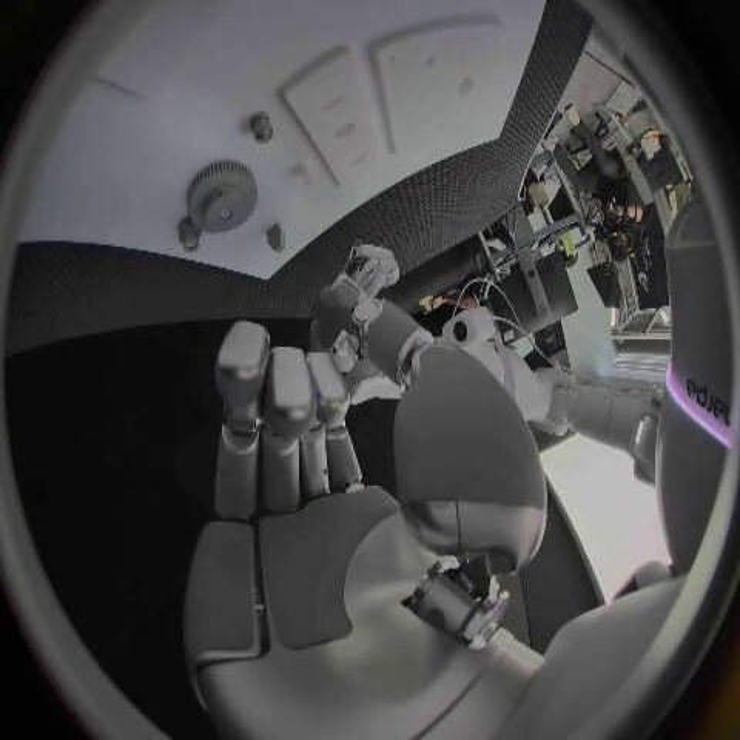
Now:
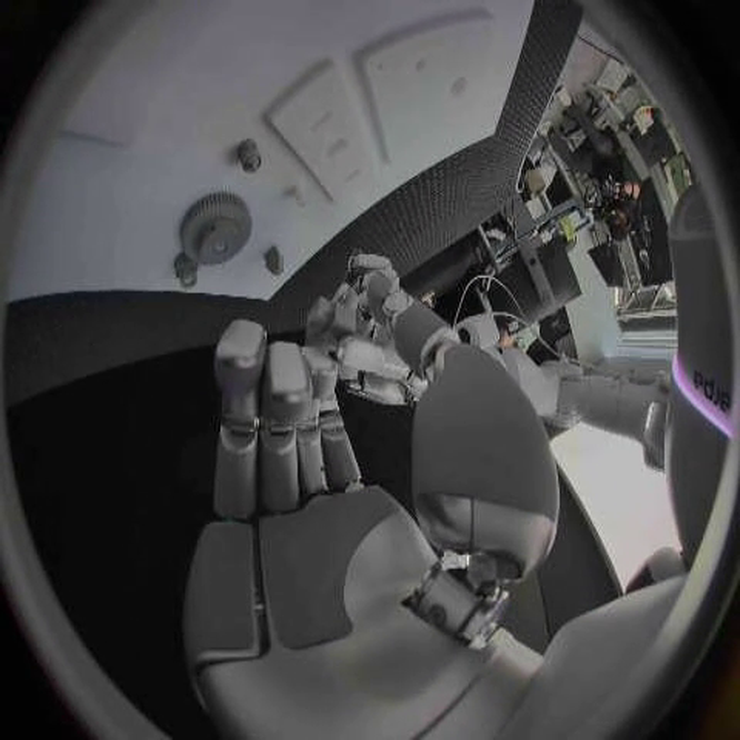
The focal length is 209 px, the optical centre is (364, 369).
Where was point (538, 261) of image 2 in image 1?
[537, 273]
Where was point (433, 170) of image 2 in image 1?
[437, 167]
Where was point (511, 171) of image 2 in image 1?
[513, 179]
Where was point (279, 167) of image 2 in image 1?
[289, 143]
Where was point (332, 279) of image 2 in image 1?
[332, 266]
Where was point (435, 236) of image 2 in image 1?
[436, 236]
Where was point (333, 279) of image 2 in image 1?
[334, 267]
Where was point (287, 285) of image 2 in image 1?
[287, 267]
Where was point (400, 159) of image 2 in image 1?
[405, 151]
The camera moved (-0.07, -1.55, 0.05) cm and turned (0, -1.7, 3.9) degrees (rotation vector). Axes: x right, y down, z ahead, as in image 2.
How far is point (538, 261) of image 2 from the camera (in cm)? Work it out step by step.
Same point in image 1: (537, 273)
Lens distortion: too large to triangulate
Depth ≈ 84.1 cm
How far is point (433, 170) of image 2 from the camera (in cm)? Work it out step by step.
Same point in image 1: (437, 167)
Lens distortion: too large to triangulate
Depth ≈ 22.1 cm
